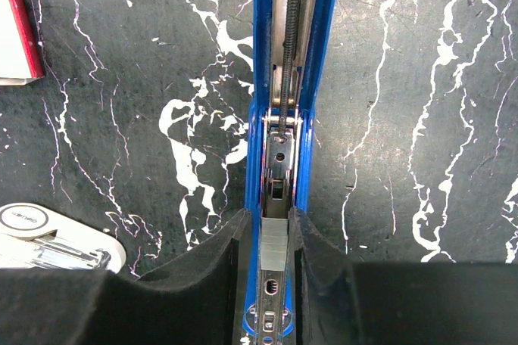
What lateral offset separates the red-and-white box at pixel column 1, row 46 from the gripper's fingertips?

left 11.2 cm

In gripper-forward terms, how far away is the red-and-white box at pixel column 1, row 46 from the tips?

5.0 cm

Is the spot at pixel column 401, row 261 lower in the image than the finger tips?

yes

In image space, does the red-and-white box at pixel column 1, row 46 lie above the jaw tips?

yes

